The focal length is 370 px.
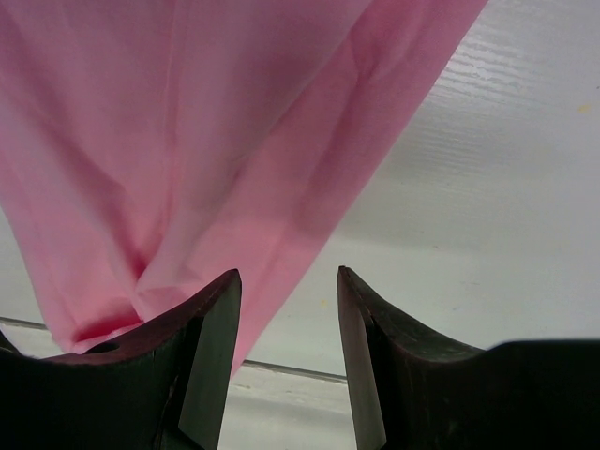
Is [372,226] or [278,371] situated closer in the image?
[372,226]

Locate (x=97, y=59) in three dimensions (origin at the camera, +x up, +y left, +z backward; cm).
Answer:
(6.4, 7.8, -14.0)

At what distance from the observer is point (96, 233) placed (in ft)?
0.716

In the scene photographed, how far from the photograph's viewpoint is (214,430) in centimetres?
10.5

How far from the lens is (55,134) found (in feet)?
0.547

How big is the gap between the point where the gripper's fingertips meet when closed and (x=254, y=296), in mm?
113

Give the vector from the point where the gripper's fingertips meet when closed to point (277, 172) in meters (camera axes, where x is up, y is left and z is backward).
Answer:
(0.045, 0.006, -0.026)

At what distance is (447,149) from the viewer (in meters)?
0.159

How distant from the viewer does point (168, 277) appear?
0.729 feet

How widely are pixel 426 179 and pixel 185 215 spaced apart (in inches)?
4.76

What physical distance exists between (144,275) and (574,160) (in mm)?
225

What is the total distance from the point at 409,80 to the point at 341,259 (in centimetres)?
11.2

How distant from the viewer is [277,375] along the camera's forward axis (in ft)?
1.167

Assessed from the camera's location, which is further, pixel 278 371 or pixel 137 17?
pixel 278 371

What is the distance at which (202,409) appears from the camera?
0.093 m

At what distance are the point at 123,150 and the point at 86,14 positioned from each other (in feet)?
0.191

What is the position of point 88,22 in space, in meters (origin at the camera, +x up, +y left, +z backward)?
(0.073, 0.076, -0.130)

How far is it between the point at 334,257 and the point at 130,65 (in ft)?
0.463

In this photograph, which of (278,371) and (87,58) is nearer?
(87,58)

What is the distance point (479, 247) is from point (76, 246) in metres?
0.240

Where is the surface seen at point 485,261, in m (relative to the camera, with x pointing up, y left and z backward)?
(-0.019, -0.104, -0.208)

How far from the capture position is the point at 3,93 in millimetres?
154

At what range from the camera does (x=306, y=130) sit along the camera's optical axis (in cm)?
15.7

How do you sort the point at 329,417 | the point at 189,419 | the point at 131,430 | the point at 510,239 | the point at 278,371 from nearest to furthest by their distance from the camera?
1. the point at 131,430
2. the point at 189,419
3. the point at 510,239
4. the point at 278,371
5. the point at 329,417

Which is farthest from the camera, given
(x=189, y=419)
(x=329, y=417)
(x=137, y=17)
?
(x=329, y=417)

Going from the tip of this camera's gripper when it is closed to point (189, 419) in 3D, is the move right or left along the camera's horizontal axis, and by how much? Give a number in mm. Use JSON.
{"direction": "left", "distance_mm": 20}

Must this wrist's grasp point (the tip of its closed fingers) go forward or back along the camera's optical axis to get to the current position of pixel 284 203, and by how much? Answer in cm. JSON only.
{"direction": "forward", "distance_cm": 4.1}
